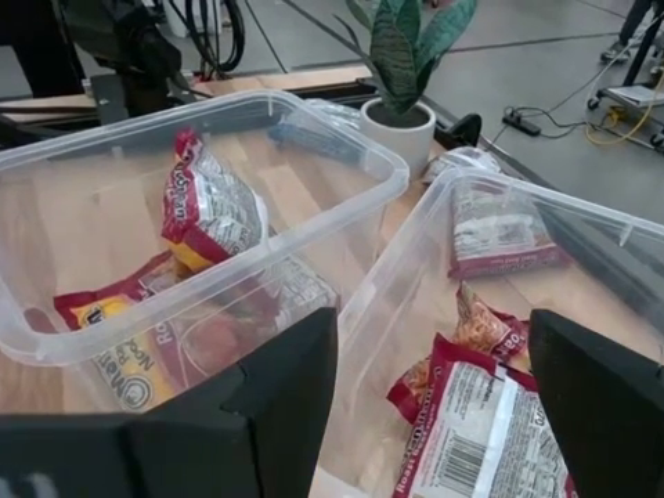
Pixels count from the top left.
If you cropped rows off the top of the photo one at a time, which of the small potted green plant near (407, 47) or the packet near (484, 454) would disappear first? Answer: the small potted green plant
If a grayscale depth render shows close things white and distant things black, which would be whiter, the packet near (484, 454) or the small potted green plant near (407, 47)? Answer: the packet
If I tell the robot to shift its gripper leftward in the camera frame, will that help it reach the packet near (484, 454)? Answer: no
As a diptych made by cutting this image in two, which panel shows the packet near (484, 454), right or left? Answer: right
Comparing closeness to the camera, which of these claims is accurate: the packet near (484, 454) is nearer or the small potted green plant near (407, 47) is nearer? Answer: the packet is nearer
